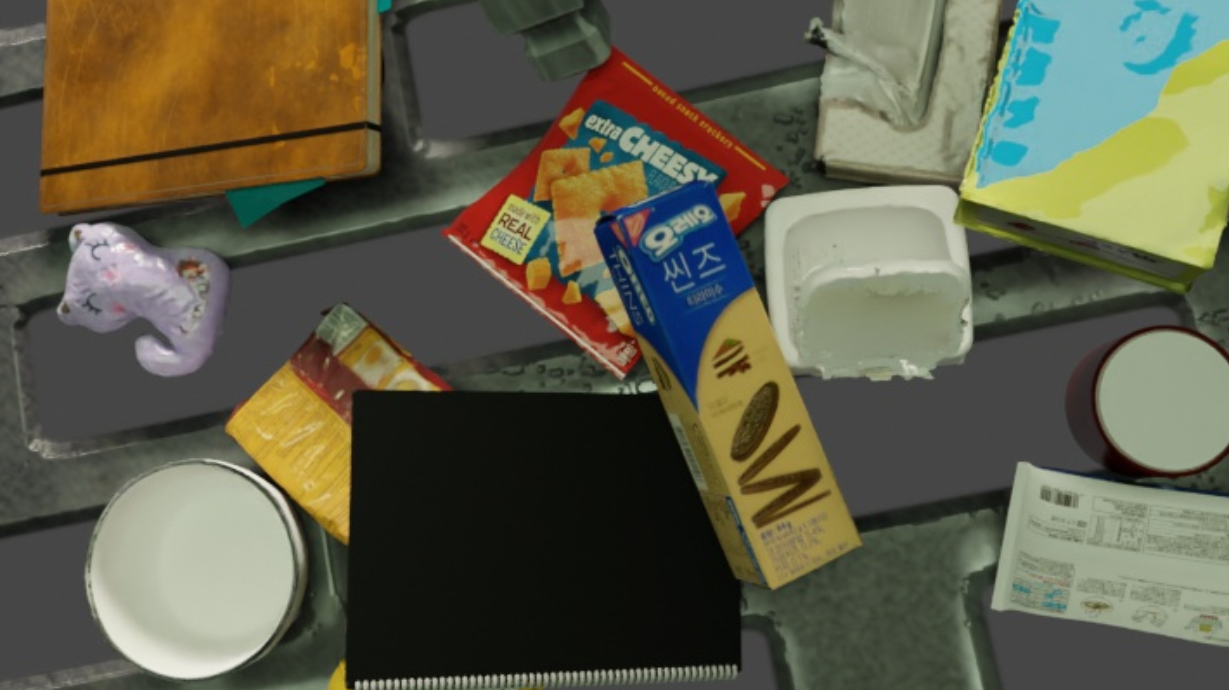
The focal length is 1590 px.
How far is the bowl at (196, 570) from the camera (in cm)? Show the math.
Opposite edges: (84, 570), (307, 570)
True span ≈ 12.0 cm
Apparent span = 307 − 84 = 223 px
Distance = focal length × true span ÷ apparent span = 1590 × 12.0 ÷ 223 = 85.6 cm
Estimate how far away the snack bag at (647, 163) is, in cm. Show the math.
Opposite edges: (696, 108), (529, 306)
True span ≈ 14.3 cm
Apparent span = √((696 − 529)² + (306 − 108)²) = 259 px
Distance = focal length × true span ÷ apparent span = 1590 × 14.3 ÷ 259 = 87.8 cm
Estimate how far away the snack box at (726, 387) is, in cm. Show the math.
Opposite edges: (648, 198), (804, 576)
True span ≈ 21.1 cm
Apparent span = √((804 − 648)² + (576 − 198)²) = 409 px
Distance = focal length × true span ÷ apparent span = 1590 × 21.1 ÷ 409 = 82.0 cm
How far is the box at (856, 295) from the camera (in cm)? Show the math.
Opposite edges: (765, 283), (971, 283)
True span ≈ 10.4 cm
Apparent span = 971 − 765 = 206 px
Distance = focal length × true span ÷ apparent span = 1590 × 10.4 ÷ 206 = 80.3 cm
